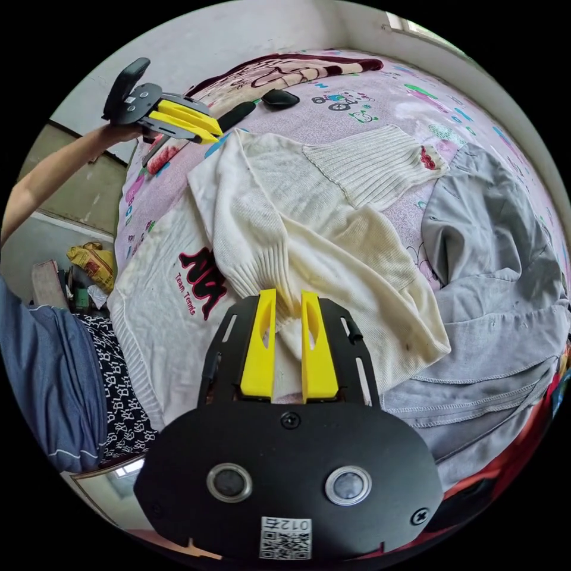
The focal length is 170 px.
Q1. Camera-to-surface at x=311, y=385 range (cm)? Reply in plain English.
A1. The camera is 6.1 cm from the surface at x=311, y=385.

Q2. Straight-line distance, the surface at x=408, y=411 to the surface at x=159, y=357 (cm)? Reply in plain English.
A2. Best guess: 49.6 cm.

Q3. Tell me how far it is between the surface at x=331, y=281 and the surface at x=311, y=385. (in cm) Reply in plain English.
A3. It comes to 16.5 cm.

